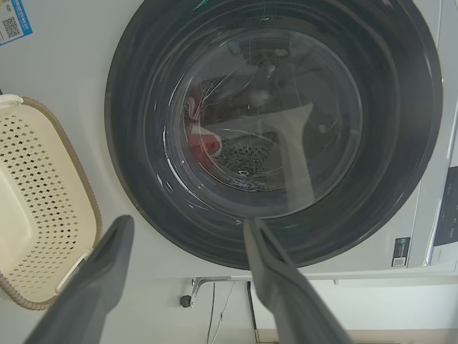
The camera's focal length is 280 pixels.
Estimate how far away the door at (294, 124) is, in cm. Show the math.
Actual size ≈ 43.3 cm
Edge pixels: (106, 124), (439, 124)
Size in pixels = 439 - 106 = 333 px
Depth = focal length · actual size / size in pixels = 280 · 43.3 / 333 = 36.4 cm
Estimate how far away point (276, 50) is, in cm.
38.2
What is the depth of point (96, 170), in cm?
47.7
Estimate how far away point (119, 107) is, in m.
0.381
